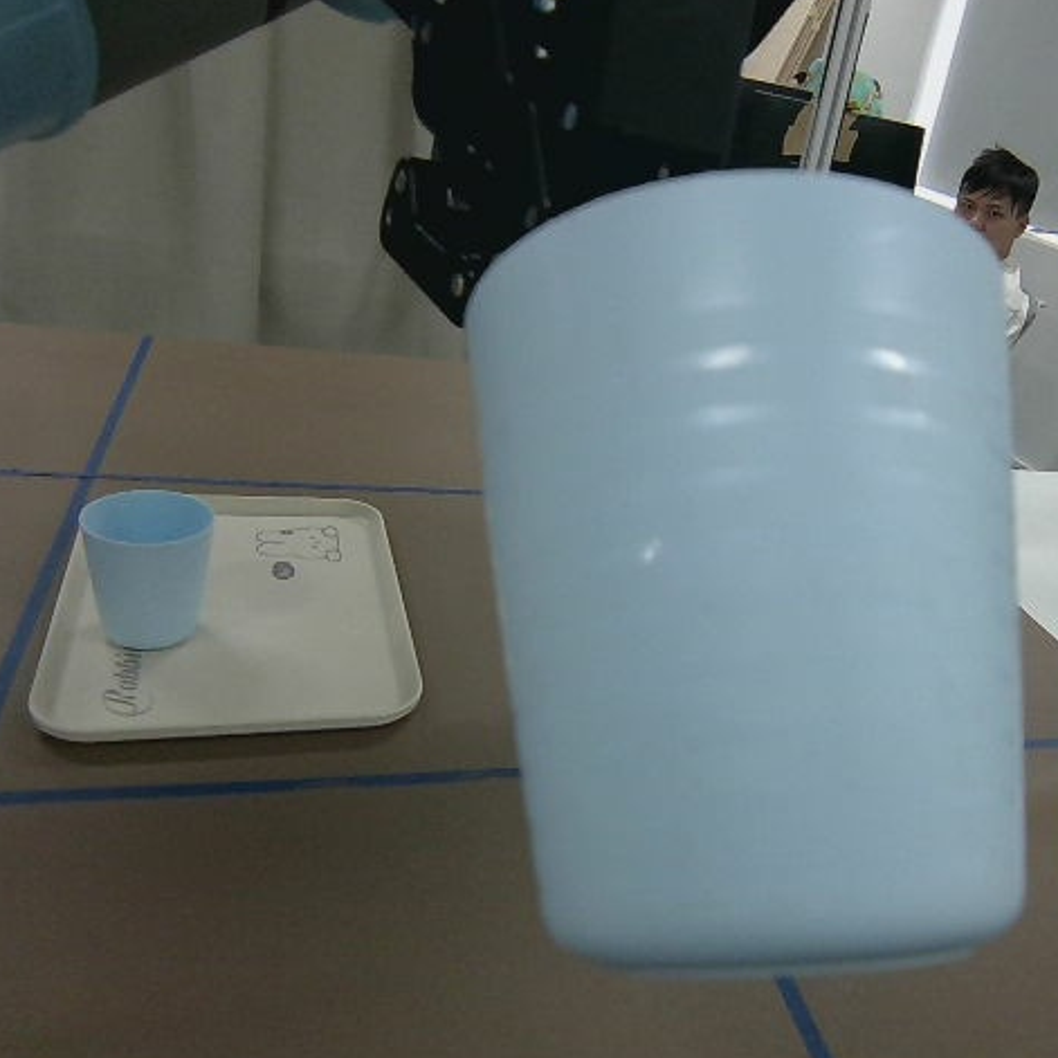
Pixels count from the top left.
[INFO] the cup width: 0.069 m
